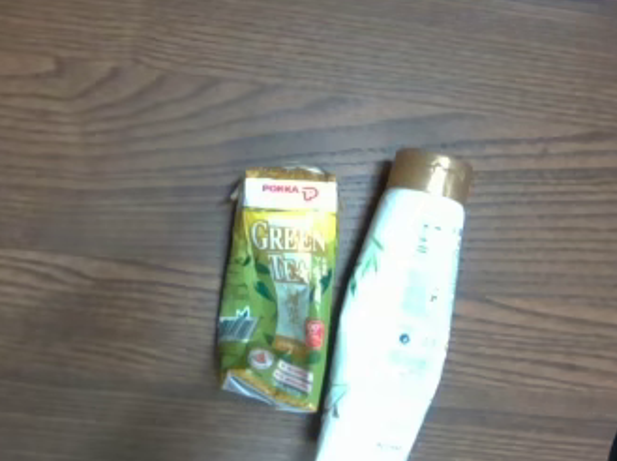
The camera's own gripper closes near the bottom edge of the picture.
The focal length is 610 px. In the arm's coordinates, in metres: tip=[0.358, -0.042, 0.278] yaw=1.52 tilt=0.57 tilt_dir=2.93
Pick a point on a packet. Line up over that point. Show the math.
Packet: at (278, 289)
Where the gripper would land: (226, 341)
Error right in the image ≈ 0.028 m
Error up in the image ≈ 0.029 m
Image right, in the arm's axes = (cos(yaw), sin(yaw)) = (cos(1.52), sin(1.52)) = (0.051, 0.999)
Image up, in the arm's axes = (-sin(yaw), cos(yaw)) = (-0.999, 0.051)
Move = error right · image right + error up · image up = 0.028 · (0.051, 0.999) + 0.029 · (-0.999, 0.051) = (-0.028, 0.029) m
New position = tip + move = (0.358, -0.042) + (-0.028, 0.029) = (0.330, -0.013) m
Distance to move = √((-0.028)² + 0.029²) = 0.040 m
Already lined up (within 0.02 m)? 0.040 ≥ 0.02, so no
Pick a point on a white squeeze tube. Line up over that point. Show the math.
White squeeze tube: at (398, 306)
Where the gripper would land: (226, 341)
Error right in the image ≈ 0.097 m
Error up in the image ≈ 0.021 m
Image right, in the arm's axes = (cos(yaw), sin(yaw)) = (cos(1.52), sin(1.52)) = (0.051, 0.999)
Image up, in the arm's axes = (-sin(yaw), cos(yaw)) = (-0.999, 0.051)
Move = error right · image right + error up · image up = 0.097 · (0.051, 0.999) + 0.021 · (-0.999, 0.051) = (-0.016, 0.098) m
New position = tip + move = (0.358, -0.042) + (-0.016, 0.098) = (0.342, 0.056) m
Distance to move = √((-0.016)² + 0.098²) = 0.099 m
Already lined up (within 0.02 m)? 0.099 ≥ 0.02, so no
